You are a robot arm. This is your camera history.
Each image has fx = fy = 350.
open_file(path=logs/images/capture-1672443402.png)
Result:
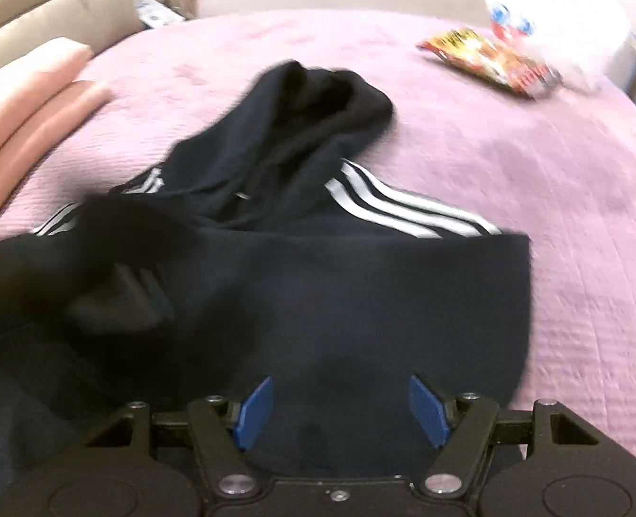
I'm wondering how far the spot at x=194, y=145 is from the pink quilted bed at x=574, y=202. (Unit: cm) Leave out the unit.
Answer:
45.9
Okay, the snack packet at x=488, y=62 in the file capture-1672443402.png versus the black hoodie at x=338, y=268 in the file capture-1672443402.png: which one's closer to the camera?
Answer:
black hoodie
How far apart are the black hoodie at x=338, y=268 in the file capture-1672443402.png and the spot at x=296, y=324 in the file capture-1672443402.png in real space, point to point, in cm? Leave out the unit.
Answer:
5.5
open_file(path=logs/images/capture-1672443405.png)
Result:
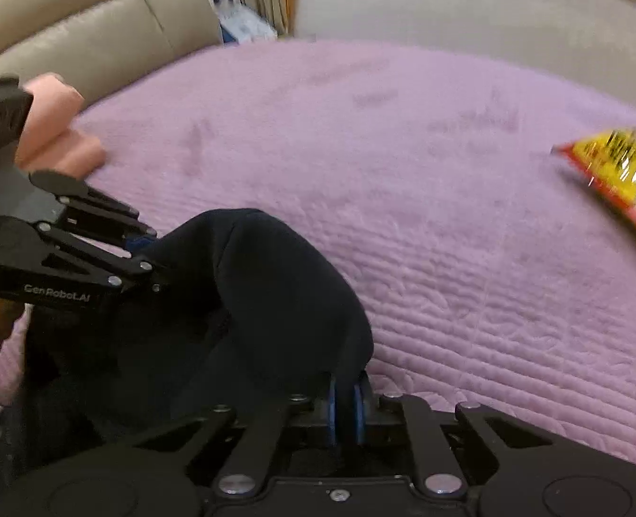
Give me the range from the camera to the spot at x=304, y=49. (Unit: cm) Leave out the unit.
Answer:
88.2
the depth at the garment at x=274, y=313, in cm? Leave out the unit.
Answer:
16.5
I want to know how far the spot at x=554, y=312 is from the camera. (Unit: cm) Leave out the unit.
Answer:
22.2
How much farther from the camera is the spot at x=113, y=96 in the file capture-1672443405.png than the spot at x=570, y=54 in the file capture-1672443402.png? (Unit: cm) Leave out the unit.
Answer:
38.4
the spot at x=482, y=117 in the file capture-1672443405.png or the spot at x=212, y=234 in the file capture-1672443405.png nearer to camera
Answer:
spot at x=212, y=234 in the file capture-1672443405.png
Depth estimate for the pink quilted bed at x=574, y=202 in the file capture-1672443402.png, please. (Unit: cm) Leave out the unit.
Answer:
33.8
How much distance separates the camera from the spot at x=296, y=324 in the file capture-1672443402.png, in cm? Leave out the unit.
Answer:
22.9
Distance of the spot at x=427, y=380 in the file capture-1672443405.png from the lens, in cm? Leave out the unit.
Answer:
20.3
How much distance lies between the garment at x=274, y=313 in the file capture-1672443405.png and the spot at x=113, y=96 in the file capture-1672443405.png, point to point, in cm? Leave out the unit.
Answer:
115.0
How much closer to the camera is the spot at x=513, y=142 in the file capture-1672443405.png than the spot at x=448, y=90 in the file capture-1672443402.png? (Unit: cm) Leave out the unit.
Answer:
11.5
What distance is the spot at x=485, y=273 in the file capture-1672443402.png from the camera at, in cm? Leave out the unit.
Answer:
24.9
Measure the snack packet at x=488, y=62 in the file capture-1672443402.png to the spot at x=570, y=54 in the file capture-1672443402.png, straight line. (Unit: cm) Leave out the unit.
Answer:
26.6
